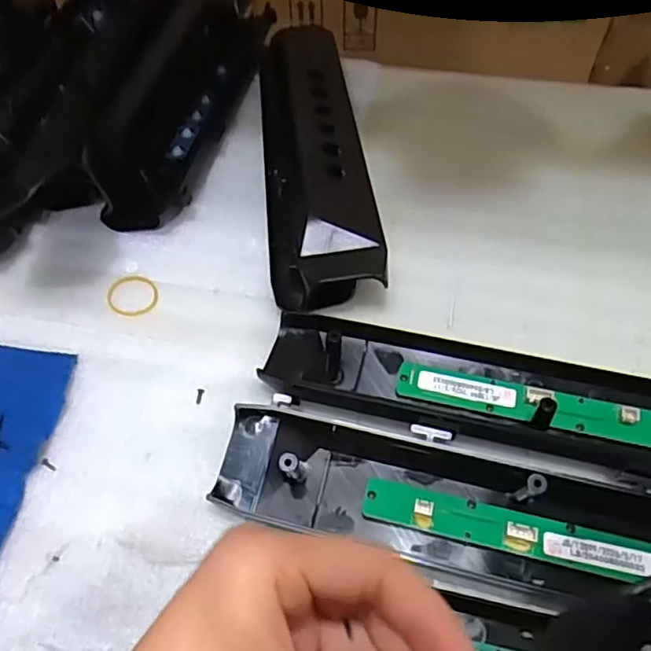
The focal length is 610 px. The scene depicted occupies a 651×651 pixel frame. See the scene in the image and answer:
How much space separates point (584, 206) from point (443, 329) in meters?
0.145

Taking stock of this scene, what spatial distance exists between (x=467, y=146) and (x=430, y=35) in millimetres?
621

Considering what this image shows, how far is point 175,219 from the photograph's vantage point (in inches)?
15.45

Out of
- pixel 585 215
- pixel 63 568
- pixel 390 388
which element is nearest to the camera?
pixel 63 568

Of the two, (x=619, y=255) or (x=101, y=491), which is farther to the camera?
(x=619, y=255)

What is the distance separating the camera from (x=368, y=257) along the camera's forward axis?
1.103ft

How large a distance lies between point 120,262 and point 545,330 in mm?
257

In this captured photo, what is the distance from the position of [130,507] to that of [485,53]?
952mm

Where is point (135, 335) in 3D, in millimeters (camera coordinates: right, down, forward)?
(-108, 6, 347)

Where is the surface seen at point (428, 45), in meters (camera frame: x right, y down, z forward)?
(0.166, -0.452, 0.982)

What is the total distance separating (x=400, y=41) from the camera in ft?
3.197

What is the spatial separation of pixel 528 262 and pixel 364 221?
0.111 meters

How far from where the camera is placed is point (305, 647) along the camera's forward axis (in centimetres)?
19.4

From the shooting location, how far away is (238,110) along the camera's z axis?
0.466 meters

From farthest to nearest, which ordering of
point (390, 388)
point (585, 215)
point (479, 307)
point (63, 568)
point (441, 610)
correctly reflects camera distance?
point (585, 215), point (479, 307), point (390, 388), point (63, 568), point (441, 610)

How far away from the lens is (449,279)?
0.368 m

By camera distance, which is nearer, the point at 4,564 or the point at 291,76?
the point at 4,564

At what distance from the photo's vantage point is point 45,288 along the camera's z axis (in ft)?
1.196

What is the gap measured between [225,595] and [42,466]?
169 mm

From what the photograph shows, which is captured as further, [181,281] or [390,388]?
[181,281]

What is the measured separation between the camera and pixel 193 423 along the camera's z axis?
310 millimetres

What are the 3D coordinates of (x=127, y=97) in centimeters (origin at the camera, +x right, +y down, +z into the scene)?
(-12.2, -14.1, 37.6)

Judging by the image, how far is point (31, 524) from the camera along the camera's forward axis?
282 mm
